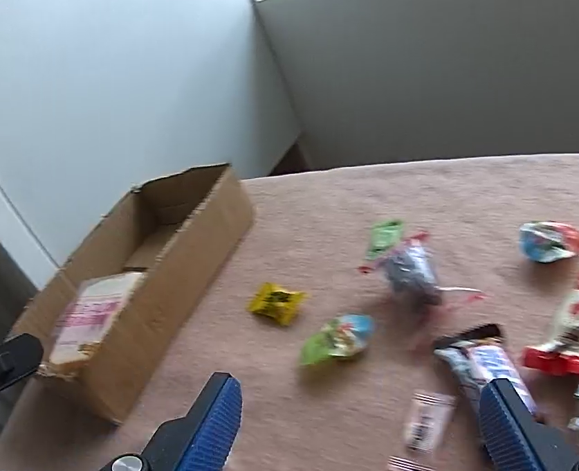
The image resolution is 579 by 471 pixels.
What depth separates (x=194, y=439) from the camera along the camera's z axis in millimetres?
85

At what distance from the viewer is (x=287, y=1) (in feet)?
2.50

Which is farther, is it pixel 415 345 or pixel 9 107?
pixel 9 107

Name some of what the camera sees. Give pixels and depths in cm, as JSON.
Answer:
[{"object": "small white-and-pink striped sachet", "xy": [424, 433], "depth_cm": 19.1}]

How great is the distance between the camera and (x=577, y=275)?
8.99 inches

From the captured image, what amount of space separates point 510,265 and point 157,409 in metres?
0.27

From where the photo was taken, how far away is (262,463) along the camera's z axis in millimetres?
218

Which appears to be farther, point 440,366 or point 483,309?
point 483,309

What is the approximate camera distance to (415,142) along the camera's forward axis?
2.775 feet

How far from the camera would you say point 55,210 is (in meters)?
0.46

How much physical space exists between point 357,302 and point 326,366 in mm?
55

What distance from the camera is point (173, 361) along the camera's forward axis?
31.5 cm

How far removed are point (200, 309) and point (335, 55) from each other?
0.63m

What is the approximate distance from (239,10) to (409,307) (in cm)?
72.9

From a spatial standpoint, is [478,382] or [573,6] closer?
[478,382]

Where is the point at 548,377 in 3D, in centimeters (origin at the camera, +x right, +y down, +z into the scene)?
(13.5, 7.4, 18.6)

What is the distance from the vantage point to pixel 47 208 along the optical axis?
1.487ft

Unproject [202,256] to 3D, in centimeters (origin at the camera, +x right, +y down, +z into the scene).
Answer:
(-7.6, 1.7, 36.7)
